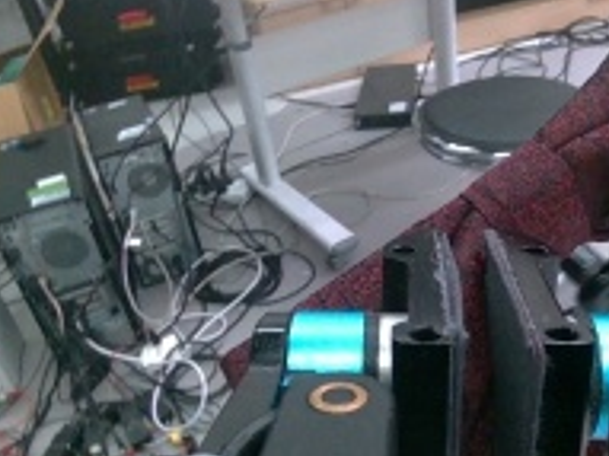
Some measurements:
From where the picture was taken, the spot at 368,27 is about 1.84 meters away.
The estimated distance from the spot at 581,330 to the spot at 278,256 is 1.58 meters.
Looking through the camera, the spot at 585,132 is about 0.13 meters away.
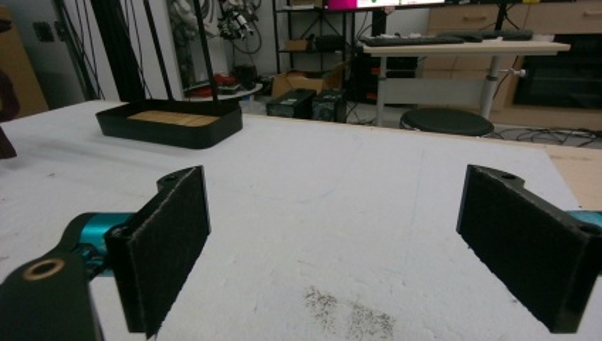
From where the picture was taken, the spot at 528,137 is about 2.11 meters away.
The estimated distance from the spot at 94,239 to the spot at 514,40 is 1.79 meters.
Looking through the camera, the spot at 125,236 is about 0.06 meters away.
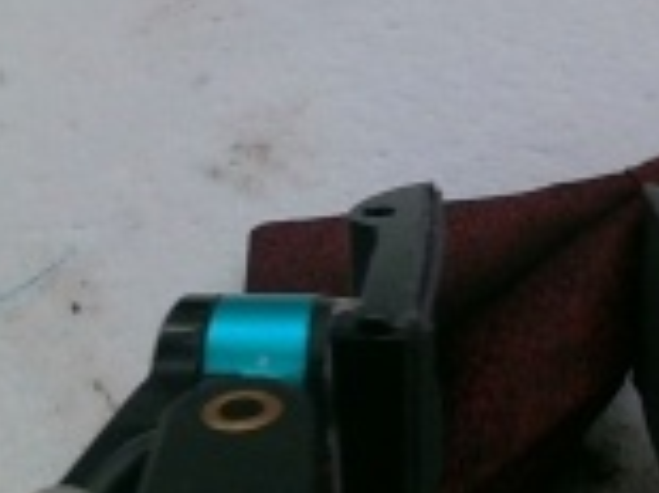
From where the picture was taken, the spot at 593,337 is about 0.09 meters away.
The estimated distance from the spot at 227,342 to the spot at 482,150 is 0.07 meters.
Looking through the camera, the spot at 482,150 is about 0.14 meters away.
